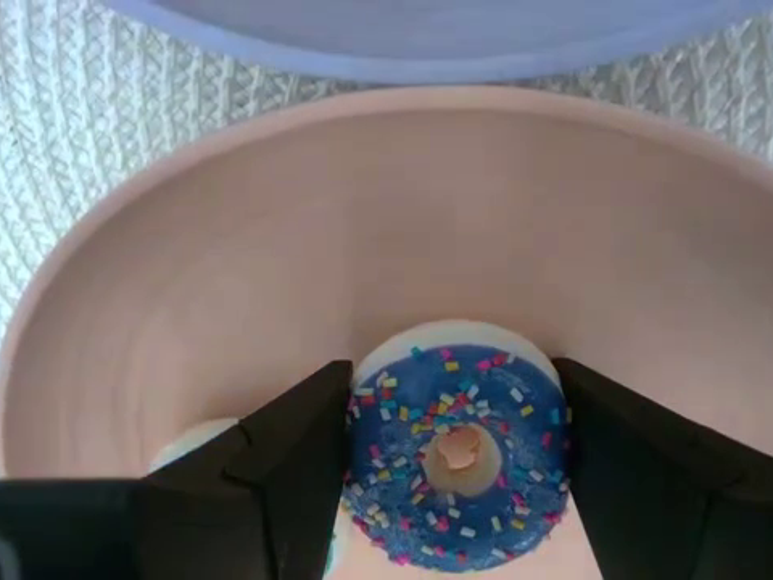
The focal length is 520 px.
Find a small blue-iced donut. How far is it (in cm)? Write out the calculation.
Pixel: (456, 492)
Edges: (350, 442), (567, 449)
Apparent span = √((567 - 350)² + (449 - 442)²) = 217 px
True span ≈ 3.9 cm
Depth = focal length × true span / apparent span = 520 × 3.9 / 217 = 9.3 cm
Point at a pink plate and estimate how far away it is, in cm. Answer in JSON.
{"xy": [166, 324], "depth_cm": 10.6}
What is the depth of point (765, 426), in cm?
10.4
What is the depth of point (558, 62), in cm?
7.0
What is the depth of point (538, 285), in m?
0.099
